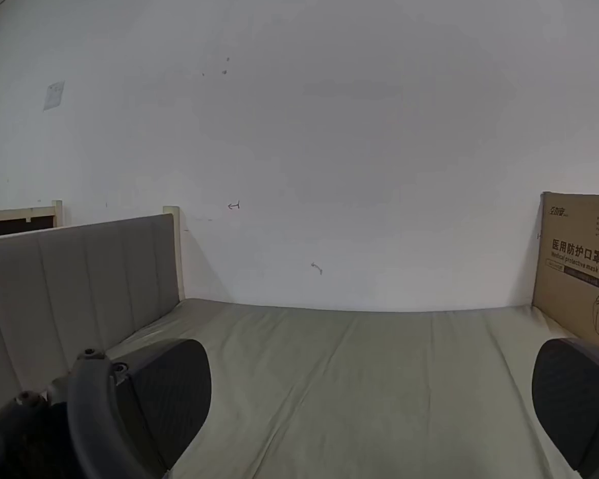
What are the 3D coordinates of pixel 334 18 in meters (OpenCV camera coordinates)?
(0.094, -0.874, 0.928)

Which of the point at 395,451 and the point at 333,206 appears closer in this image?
the point at 395,451

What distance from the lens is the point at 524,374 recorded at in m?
0.538

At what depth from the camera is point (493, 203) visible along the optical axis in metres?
0.934

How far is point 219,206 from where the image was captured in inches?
45.07

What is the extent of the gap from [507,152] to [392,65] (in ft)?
1.896

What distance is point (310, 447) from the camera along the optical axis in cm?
45.6

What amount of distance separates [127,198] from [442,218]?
4.501 feet

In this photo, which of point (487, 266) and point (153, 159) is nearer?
point (487, 266)

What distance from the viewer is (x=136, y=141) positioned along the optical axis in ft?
3.872

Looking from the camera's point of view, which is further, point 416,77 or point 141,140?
point 141,140

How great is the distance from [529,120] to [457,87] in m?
0.344

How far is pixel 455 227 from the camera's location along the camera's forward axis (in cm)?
98.2

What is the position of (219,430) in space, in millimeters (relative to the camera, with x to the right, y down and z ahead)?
(-177, 375, 496)

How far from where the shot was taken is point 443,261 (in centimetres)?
101.2

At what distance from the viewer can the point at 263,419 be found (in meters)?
0.534

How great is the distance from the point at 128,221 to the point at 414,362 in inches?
38.10

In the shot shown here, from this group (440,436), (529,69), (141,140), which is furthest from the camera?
(141,140)

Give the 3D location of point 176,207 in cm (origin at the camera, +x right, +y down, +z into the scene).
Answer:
(-52.4, -12.1, 117.1)

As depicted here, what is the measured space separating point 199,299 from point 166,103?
2.780ft

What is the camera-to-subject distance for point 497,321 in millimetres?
865

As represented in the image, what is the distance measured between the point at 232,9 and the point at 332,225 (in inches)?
41.20

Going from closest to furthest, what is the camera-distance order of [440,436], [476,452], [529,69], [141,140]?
[476,452] → [440,436] → [529,69] → [141,140]
